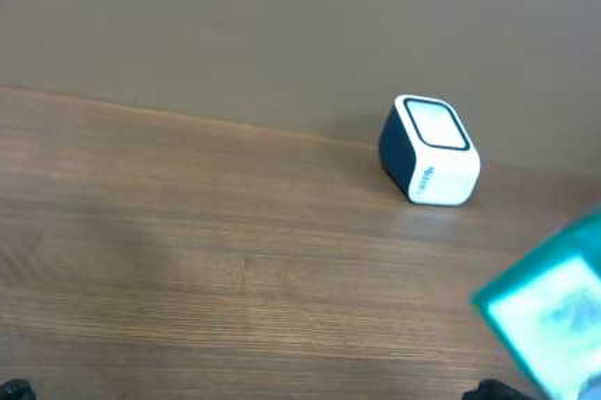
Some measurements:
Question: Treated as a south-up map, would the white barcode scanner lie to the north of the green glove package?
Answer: no

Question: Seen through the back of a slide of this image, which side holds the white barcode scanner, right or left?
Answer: left

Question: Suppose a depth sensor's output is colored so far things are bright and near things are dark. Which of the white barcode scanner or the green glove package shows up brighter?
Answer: the white barcode scanner

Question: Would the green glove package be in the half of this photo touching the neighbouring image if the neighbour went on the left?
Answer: no

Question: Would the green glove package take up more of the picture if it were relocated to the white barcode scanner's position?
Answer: no

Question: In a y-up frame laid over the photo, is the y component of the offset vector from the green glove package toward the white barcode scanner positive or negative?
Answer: positive

